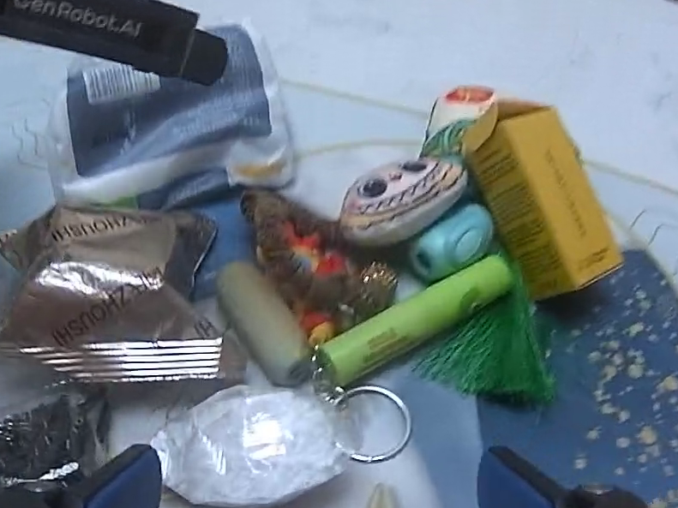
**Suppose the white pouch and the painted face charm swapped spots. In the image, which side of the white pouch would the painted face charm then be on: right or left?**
left

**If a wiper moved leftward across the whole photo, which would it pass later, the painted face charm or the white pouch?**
the white pouch

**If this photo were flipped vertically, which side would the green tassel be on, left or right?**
right

